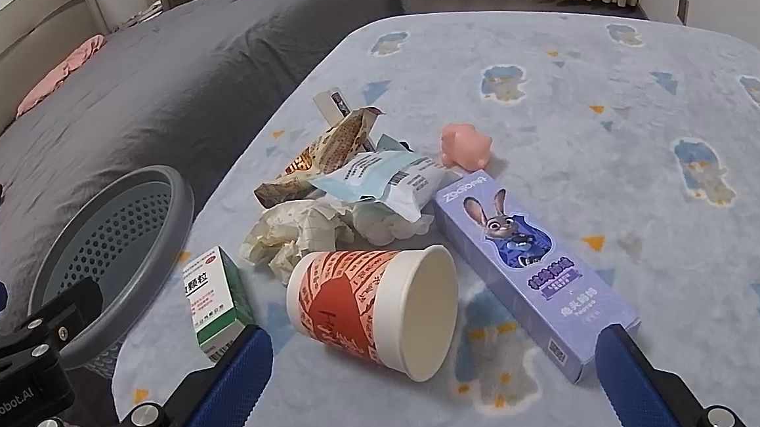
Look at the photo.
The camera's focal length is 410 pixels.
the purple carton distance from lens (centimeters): 22.7
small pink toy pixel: (465,145)
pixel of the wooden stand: No wooden stand in view.
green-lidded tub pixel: Not in frame.
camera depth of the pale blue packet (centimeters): 25.1
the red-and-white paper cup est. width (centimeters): 5.8
